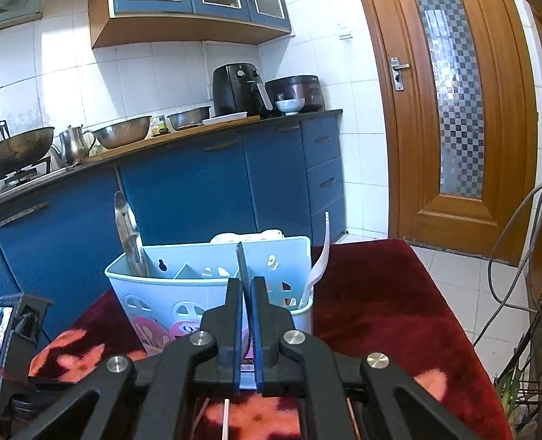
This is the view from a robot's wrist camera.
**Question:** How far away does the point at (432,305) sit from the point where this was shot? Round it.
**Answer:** approximately 12 inches

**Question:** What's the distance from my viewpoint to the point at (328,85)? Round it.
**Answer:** approximately 57 inches

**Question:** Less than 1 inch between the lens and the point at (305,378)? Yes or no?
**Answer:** no

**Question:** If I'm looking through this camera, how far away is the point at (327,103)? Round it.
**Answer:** approximately 59 inches

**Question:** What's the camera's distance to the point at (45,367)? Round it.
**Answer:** approximately 9 inches

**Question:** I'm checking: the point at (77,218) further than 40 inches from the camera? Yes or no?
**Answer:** no

